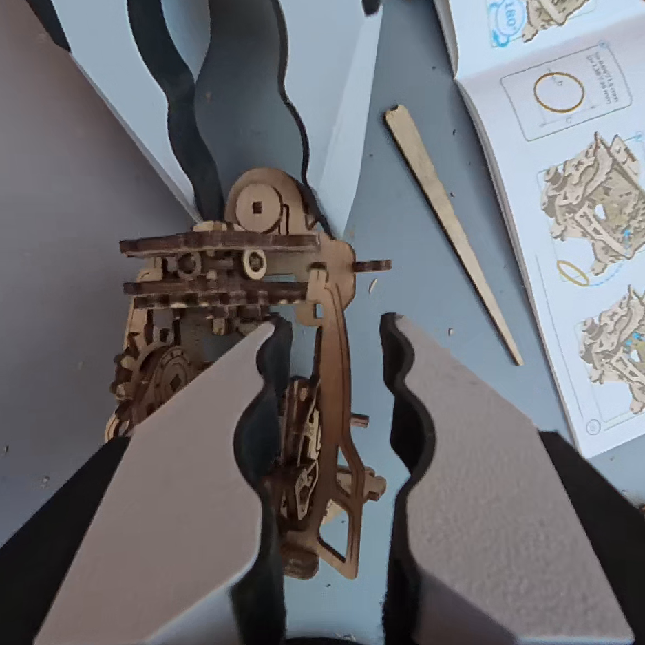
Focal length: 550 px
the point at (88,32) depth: 0.14 metres
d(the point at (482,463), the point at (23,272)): 0.17 metres
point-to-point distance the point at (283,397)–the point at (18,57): 0.14 metres
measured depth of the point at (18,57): 0.19 metres
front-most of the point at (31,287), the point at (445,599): the point at (445,599)
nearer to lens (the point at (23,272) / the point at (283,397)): the point at (283,397)
